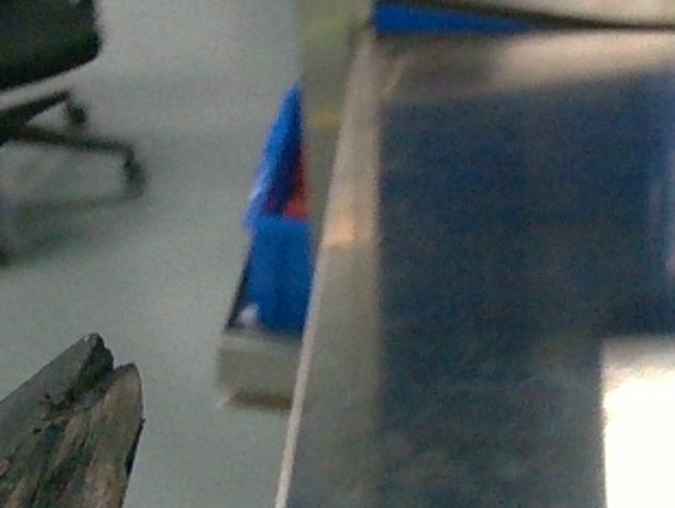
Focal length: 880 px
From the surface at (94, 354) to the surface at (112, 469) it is 1.3 cm.
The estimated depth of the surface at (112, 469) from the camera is 10.1 cm.
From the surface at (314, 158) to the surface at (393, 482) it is 50.7 cm.
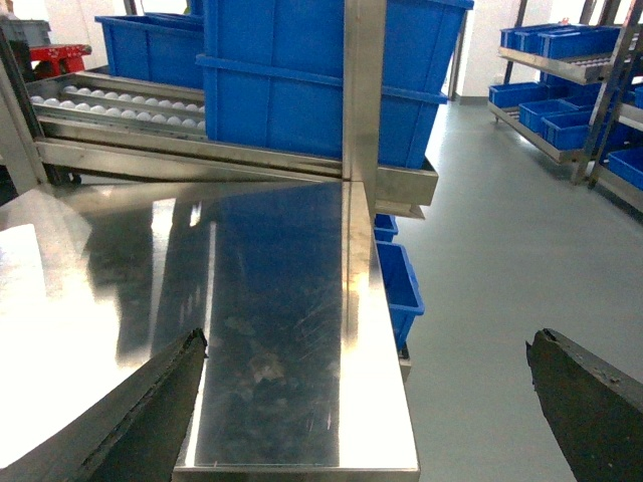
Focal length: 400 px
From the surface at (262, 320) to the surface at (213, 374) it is 8.1 cm.
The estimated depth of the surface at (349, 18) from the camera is 62.9 cm.
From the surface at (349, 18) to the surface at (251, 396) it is 57.8 cm.
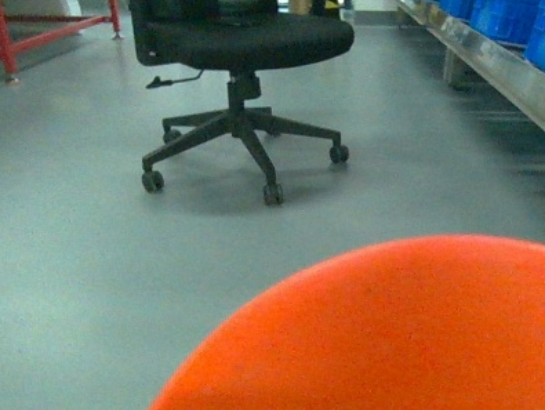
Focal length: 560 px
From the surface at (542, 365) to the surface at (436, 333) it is 1.5 cm.
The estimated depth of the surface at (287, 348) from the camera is 8.2 cm.
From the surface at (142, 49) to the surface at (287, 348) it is 153.9 cm.
